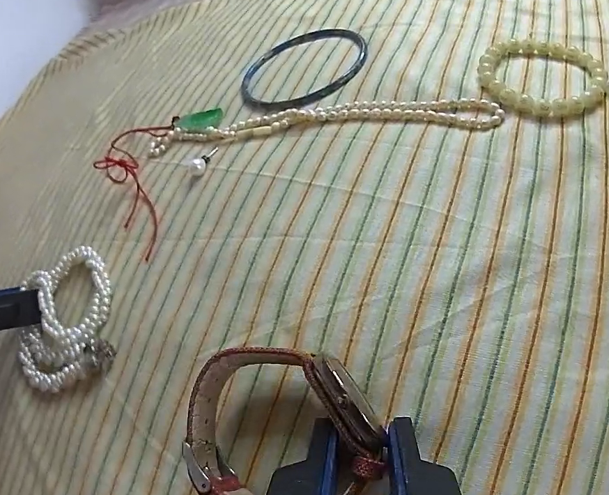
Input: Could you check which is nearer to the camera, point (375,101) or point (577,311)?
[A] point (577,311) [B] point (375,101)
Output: A
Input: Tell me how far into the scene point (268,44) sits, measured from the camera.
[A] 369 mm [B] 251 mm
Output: B
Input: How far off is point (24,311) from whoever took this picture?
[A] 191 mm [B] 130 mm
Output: A
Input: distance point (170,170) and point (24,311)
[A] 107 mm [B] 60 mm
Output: A
